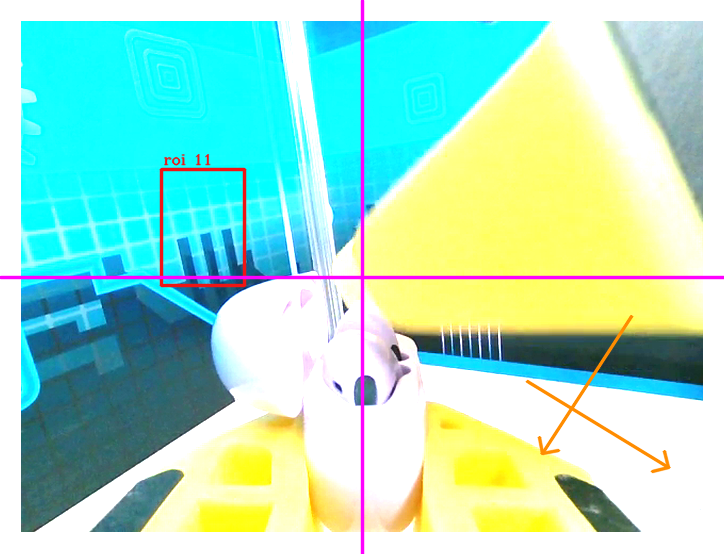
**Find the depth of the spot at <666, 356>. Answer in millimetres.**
622

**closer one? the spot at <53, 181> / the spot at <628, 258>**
spot at <628, 258>

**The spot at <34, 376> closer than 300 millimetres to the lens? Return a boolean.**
False

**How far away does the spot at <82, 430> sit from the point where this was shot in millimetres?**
519

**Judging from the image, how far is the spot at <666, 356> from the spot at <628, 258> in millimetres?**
738

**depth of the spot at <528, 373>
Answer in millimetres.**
703

